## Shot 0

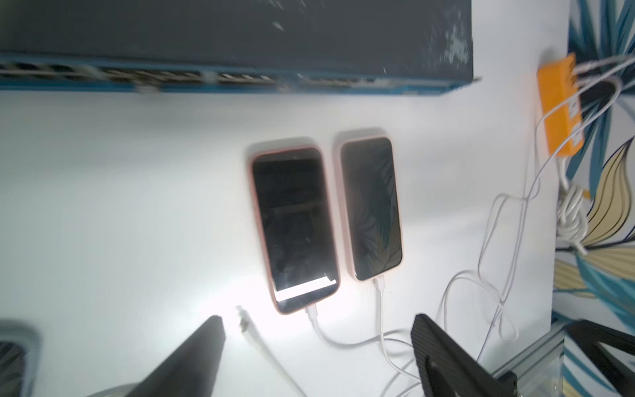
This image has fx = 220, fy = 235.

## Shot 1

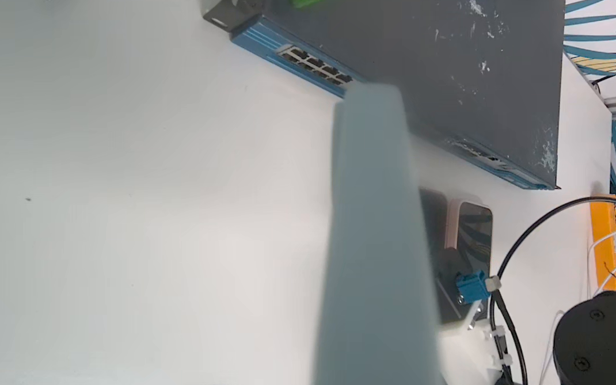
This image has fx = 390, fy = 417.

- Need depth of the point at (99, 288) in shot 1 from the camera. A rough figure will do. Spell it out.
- twenty-three centimetres
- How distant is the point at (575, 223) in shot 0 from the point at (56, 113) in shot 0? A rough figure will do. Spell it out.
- seventy-five centimetres
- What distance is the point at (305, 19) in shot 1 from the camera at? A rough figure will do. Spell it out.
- twenty-five centimetres
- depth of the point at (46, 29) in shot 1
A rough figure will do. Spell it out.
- twenty-one centimetres
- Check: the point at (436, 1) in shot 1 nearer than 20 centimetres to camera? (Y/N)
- N
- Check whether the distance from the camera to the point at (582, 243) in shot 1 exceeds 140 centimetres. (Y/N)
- N
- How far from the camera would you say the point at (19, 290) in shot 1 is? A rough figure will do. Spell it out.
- twenty-one centimetres
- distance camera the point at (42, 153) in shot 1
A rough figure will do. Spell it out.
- twenty-two centimetres
